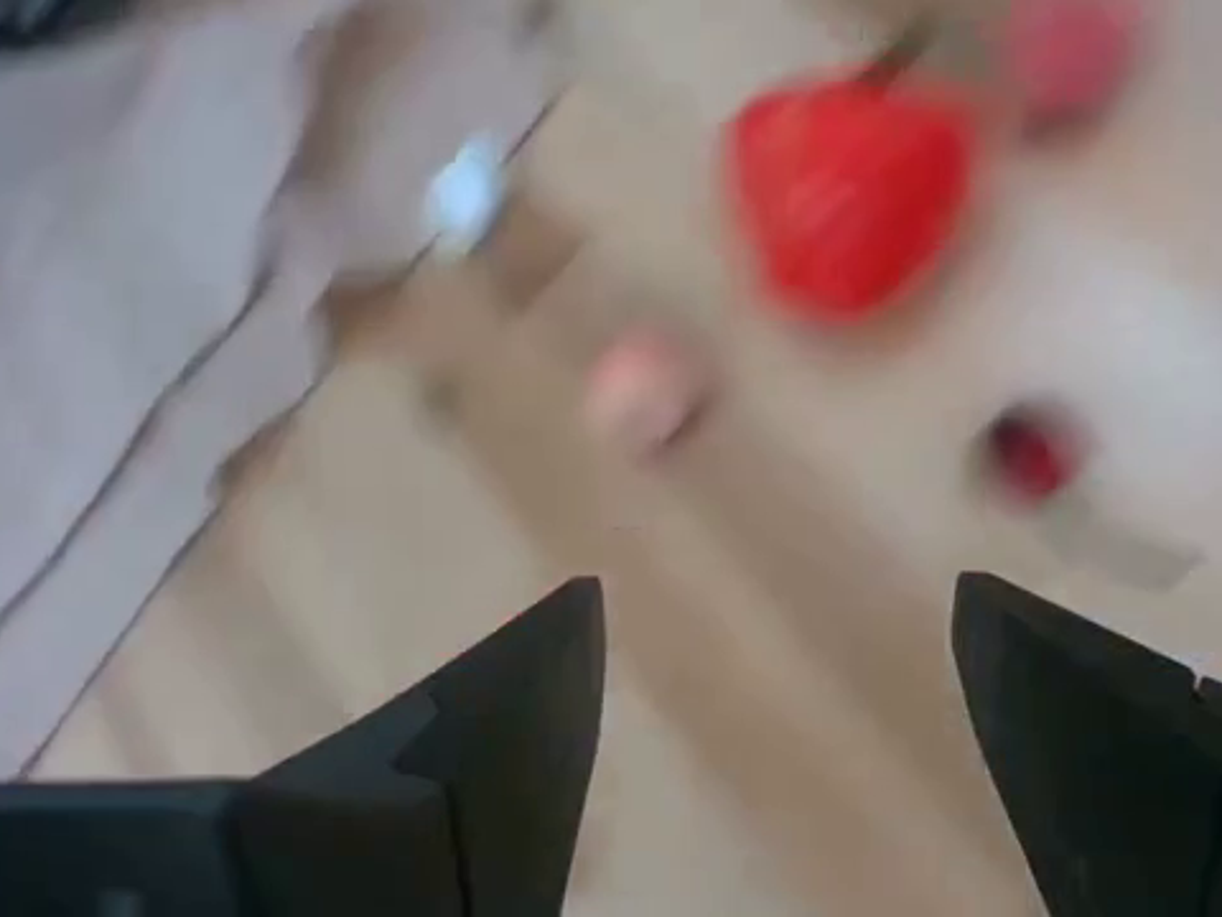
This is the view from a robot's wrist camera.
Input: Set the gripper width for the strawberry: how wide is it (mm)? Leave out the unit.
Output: 52
